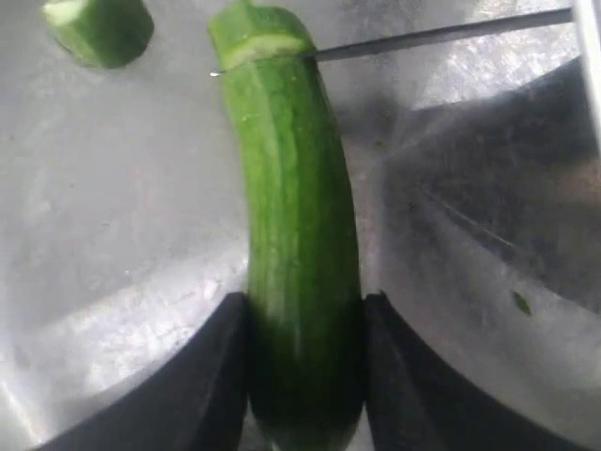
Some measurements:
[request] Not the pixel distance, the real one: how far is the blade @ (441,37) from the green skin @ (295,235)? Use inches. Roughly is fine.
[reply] 4 in
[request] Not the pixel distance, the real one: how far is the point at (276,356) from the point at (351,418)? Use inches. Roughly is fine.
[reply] 1 in
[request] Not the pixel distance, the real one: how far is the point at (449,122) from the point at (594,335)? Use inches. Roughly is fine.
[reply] 3 in
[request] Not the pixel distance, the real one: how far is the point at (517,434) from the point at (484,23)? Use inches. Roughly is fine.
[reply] 5 in
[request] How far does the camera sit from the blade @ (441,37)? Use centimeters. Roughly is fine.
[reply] 16 cm
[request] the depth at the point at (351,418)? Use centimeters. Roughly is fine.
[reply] 10 cm
